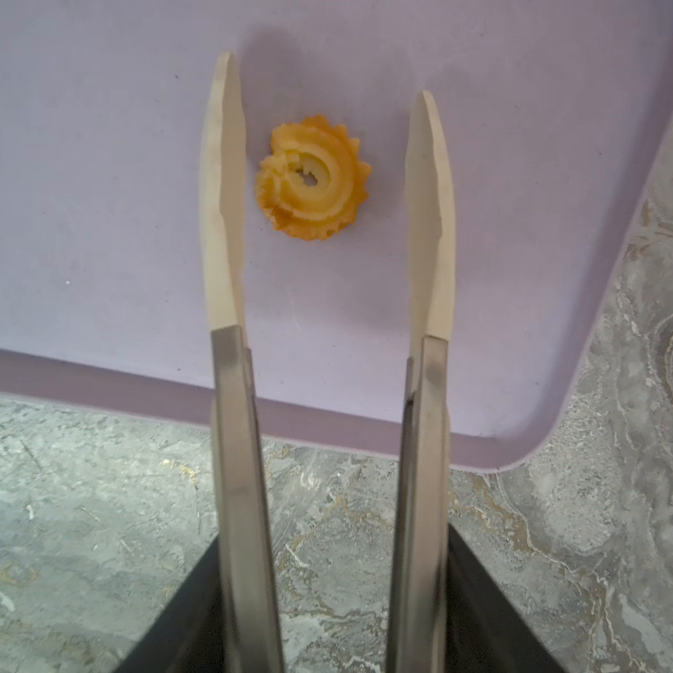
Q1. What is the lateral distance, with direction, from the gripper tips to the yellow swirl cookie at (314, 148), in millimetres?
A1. In the left-right direction, the yellow swirl cookie at (314, 148) is displaced from the claw by 15mm to the left.

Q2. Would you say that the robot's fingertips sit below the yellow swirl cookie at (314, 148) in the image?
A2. Yes.

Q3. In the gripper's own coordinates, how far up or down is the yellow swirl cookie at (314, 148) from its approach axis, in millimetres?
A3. The up/down move of the end effector in its own frame that lines it up with the yellow swirl cookie at (314, 148) is 83mm up.

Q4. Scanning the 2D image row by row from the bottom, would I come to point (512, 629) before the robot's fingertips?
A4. Yes.

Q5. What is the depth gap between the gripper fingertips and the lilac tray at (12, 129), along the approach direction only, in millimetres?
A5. The lilac tray at (12, 129) lies ahead of the gripper tips, along the gripper axis, by 75mm.

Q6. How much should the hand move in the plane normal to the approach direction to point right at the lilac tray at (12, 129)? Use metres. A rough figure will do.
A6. Aligning the claw with the lilac tray at (12, 129) in the gripper frame takes 0.11m to the left and 0.09m up.

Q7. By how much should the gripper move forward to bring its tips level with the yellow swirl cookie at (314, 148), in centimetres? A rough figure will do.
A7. The fingertips would draw level with the yellow swirl cookie at (314, 148) after a forward move of 8cm.

